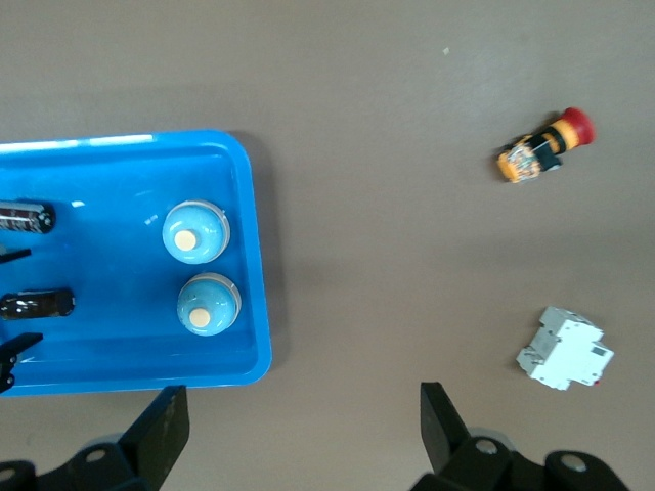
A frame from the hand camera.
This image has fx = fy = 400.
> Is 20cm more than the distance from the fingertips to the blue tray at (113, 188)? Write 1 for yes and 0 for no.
0
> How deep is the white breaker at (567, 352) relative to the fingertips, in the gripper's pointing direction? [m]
0.232m more.
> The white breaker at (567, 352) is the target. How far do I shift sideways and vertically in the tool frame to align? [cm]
Move 25.8cm right and 7.6cm down.
